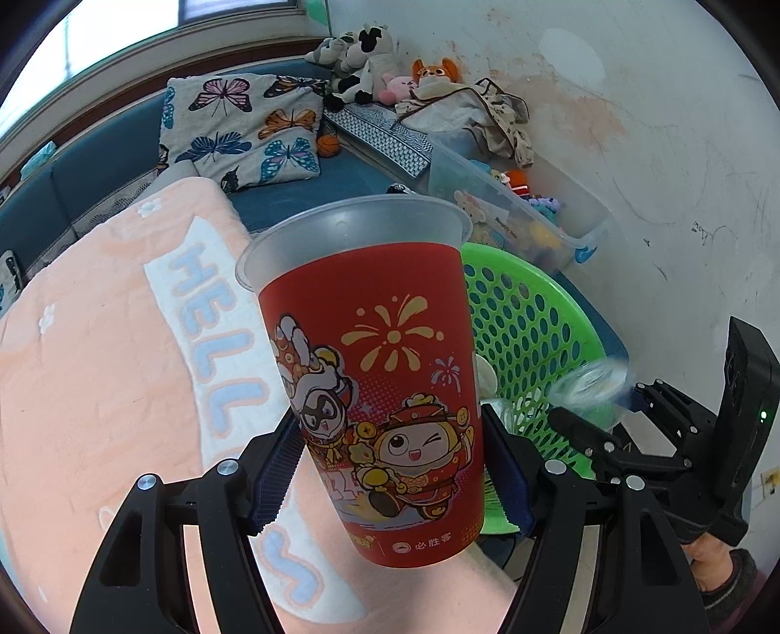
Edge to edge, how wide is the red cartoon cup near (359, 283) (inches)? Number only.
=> 2.2
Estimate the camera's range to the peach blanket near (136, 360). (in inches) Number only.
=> 7.6
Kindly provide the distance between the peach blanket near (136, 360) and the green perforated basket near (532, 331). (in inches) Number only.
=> 16.4
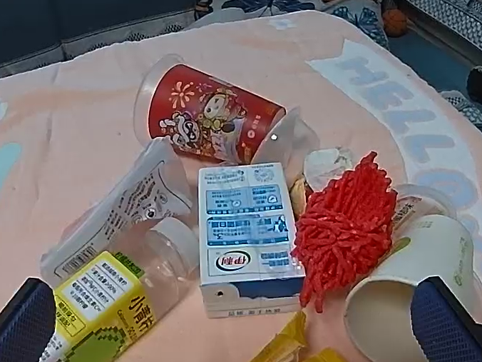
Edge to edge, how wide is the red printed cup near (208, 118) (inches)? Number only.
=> 2.7
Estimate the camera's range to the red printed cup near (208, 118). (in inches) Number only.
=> 14.0
